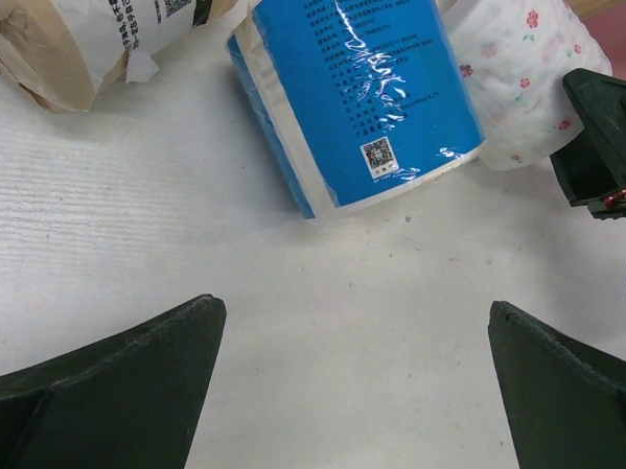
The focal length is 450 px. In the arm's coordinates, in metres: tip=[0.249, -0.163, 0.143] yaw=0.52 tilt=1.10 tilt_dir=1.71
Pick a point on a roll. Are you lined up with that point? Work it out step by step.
Roll: pixel (345, 63)
Spot straight below the gripper: (224, 301)
Offset right in the image ≈ 0.015 m
Offset up in the image ≈ 0.103 m
Image right, in the arm's axes = (cos(yaw), sin(yaw)) = (cos(0.52), sin(0.52)) = (0.868, 0.497)
Image up, in the arm's axes = (-sin(yaw), cos(yaw)) = (-0.497, 0.868)
Move = offset right × image right + offset up × image up = 0.015 × (0.868, 0.497) + 0.103 × (-0.497, 0.868) = (-0.038, 0.097) m
New position = tip + move = (0.249, -0.163) + (-0.038, 0.097) = (0.211, -0.066) m
Length of the move = √((-0.038)² + 0.097²) = 0.104 m
Lined up (within 0.02 m)? 0.104 ≥ 0.02, so no
